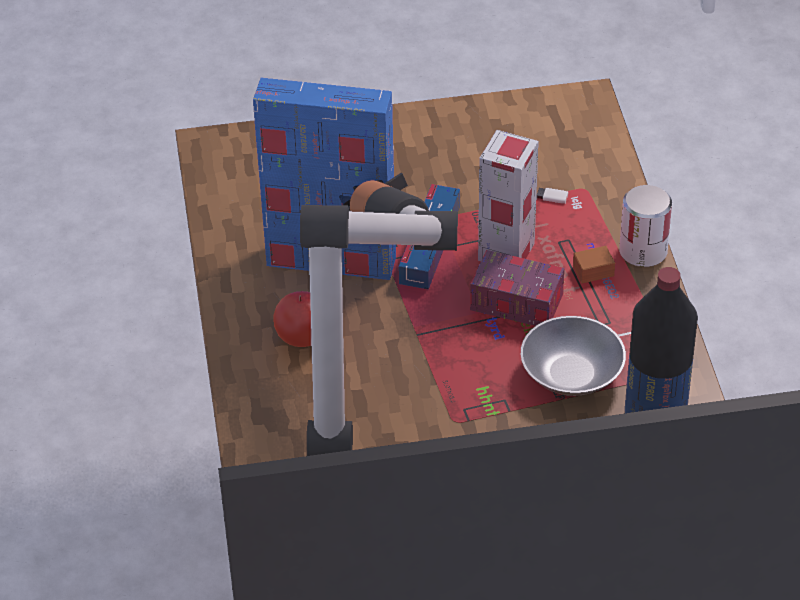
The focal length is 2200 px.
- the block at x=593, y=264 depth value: 333 centimeters
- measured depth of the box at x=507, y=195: 326 centimeters
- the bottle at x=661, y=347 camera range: 296 centimeters
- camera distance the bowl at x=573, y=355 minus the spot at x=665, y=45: -169 centimeters
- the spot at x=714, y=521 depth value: 277 centimeters
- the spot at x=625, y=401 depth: 310 centimeters
